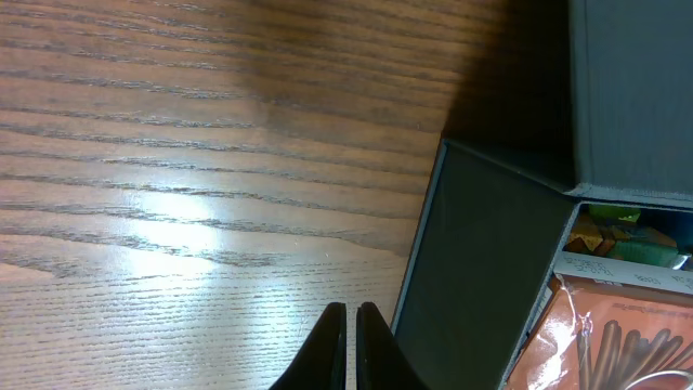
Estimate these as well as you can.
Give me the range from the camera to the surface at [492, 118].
17.8 centimeters

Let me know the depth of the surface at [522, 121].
18.4 centimeters

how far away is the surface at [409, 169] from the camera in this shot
17.8 centimeters

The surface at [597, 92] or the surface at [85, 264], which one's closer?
the surface at [597, 92]

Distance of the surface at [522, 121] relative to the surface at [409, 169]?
6.6 centimeters

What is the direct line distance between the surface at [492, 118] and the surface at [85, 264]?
20.5 centimeters

